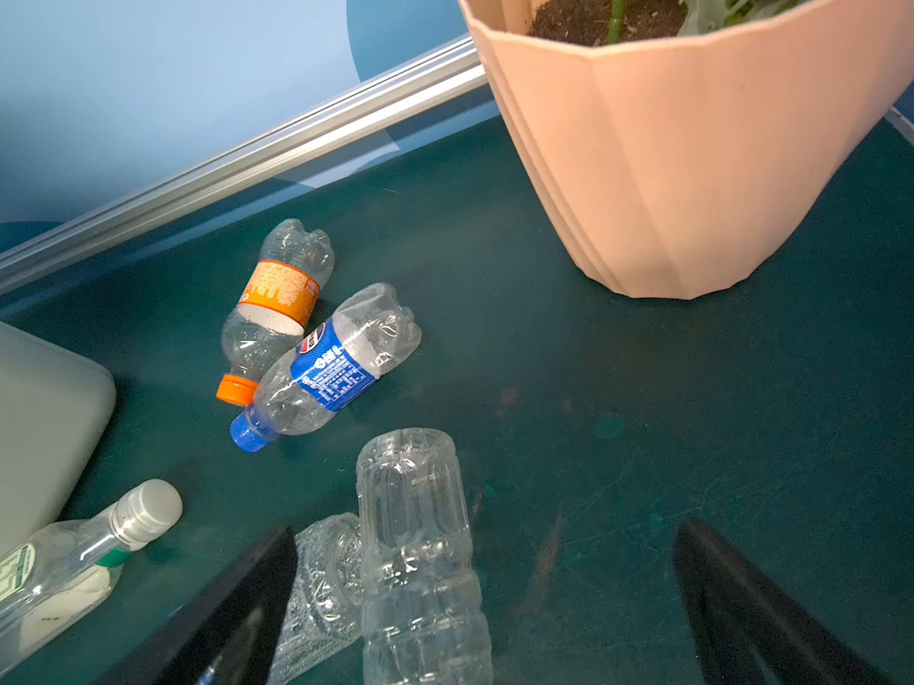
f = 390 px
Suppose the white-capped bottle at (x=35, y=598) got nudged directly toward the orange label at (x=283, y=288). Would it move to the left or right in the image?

Right.

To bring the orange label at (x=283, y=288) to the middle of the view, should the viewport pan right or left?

Left.

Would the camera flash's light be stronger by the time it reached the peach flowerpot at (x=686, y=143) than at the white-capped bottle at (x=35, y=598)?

Yes.

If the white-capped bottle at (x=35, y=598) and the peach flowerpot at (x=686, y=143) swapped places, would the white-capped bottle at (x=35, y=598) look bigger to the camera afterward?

Yes.

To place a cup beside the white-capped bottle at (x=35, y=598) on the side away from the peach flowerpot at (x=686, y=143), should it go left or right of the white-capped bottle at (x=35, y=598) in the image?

Left.

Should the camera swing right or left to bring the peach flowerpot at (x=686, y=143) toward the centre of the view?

Right.

